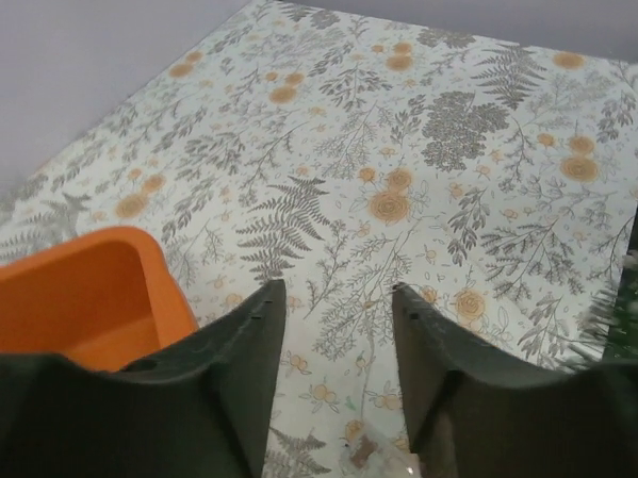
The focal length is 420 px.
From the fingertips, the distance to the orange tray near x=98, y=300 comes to 31.4 cm.
